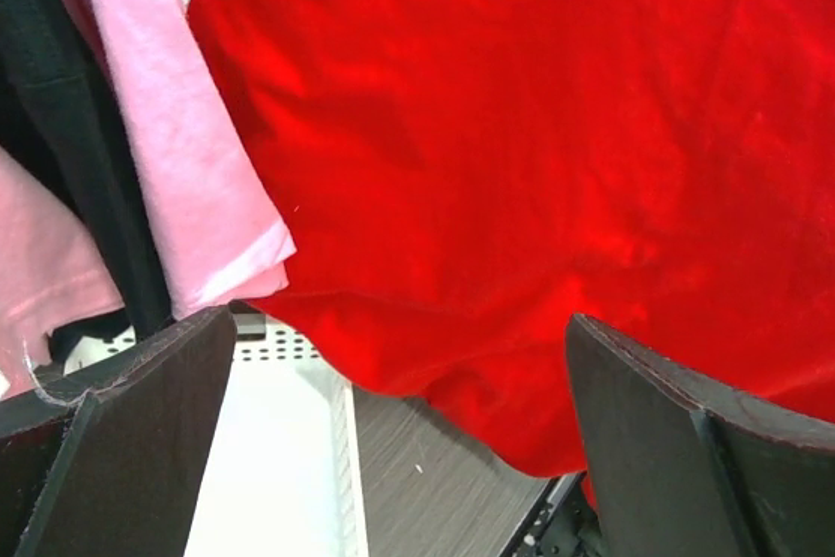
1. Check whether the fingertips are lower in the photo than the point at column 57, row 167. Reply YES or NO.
YES.
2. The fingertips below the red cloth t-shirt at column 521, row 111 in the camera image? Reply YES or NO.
YES.
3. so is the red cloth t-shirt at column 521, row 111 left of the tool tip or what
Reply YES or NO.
NO
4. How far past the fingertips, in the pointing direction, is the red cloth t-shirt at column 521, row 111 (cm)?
The red cloth t-shirt at column 521, row 111: 12.6 centimeters.
